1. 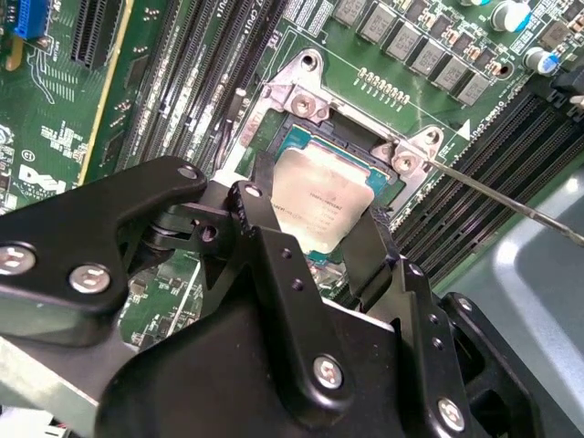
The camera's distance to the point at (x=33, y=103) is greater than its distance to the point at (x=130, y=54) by 3.1 cm.
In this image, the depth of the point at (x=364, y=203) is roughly 14.9 cm.
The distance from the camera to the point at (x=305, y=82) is 12.8 cm.
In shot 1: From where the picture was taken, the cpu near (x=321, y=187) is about 14.4 cm away.
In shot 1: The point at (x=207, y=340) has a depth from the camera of 6.3 cm.
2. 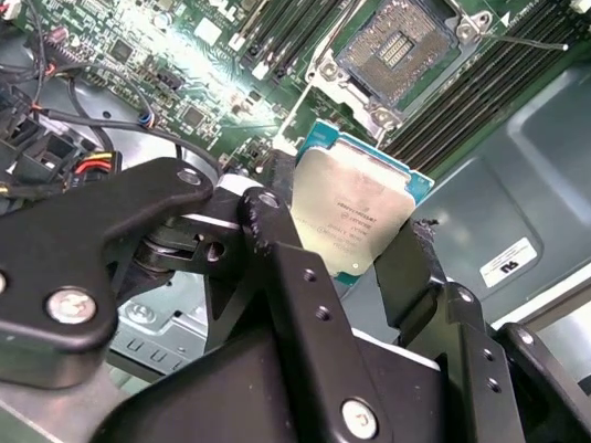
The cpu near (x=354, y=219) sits 14.9 cm from the camera.
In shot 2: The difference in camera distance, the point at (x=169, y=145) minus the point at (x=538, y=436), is 23.9 cm.
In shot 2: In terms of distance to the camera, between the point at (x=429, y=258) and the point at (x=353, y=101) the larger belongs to the point at (x=353, y=101).
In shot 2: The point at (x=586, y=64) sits 26.5 cm from the camera.
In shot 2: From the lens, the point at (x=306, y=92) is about 28.7 cm away.
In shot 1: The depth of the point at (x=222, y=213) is 10.4 cm.
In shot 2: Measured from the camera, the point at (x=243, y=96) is 29.6 cm away.
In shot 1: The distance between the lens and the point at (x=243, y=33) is 12.0 cm.
